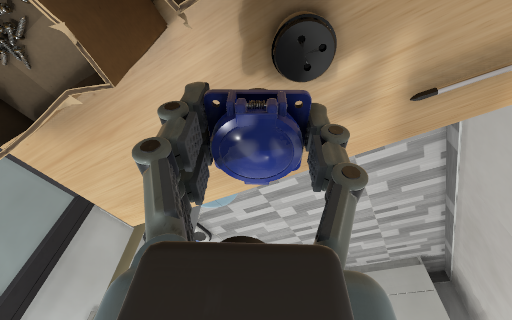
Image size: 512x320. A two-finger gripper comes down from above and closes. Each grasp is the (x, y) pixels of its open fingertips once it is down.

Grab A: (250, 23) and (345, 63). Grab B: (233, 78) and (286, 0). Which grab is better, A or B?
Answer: A

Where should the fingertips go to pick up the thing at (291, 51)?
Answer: [[259, 61], [348, 20]]

